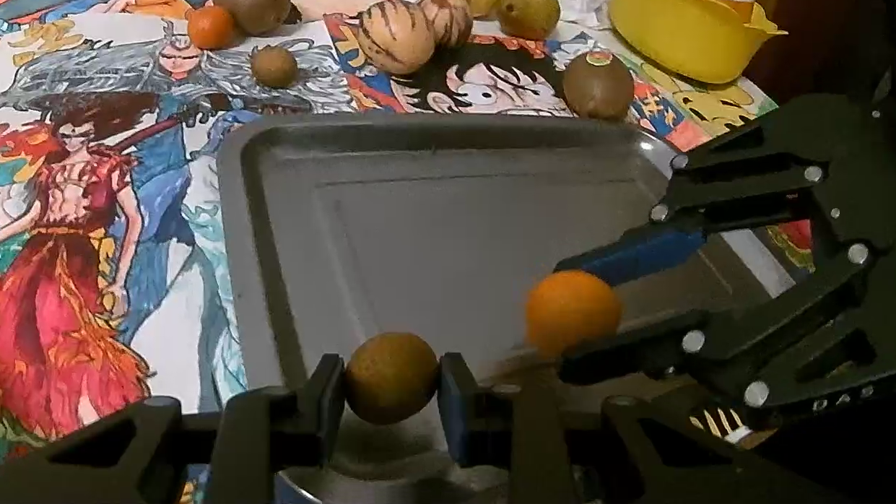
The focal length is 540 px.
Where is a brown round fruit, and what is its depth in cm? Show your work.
Location: (391, 373)
Edges: (390, 333), (390, 423)
Size in the image = 423 - 333 = 90 px
Physical size ≈ 2.7 cm
Depth = focal length * physical size / size in the image = 540 * 2.7 / 90 = 16.2 cm
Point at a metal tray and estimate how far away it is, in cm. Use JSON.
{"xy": [363, 227], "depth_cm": 24.5}
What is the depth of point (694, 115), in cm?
43.6
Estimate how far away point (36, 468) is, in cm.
6.2
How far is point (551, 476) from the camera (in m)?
0.071
